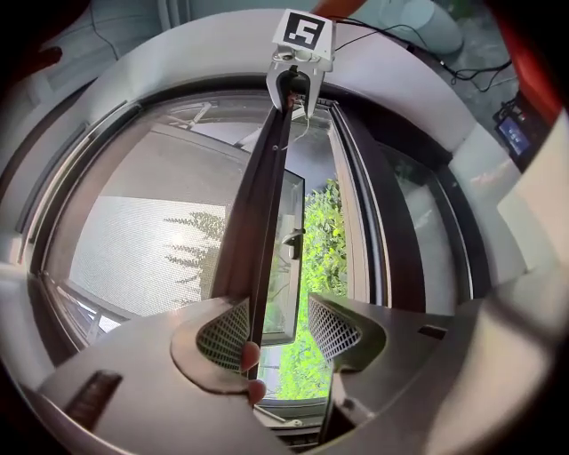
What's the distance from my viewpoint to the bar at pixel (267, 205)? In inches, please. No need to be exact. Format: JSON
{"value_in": 5}
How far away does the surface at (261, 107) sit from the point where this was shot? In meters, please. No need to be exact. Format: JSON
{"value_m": 0.36}
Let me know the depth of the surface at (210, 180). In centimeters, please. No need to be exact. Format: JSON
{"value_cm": 46}
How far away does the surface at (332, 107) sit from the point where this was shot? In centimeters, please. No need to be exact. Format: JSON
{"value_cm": 31}
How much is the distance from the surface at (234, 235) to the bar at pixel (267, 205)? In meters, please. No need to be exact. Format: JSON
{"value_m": 0.04}
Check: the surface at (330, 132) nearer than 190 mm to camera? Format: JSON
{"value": false}
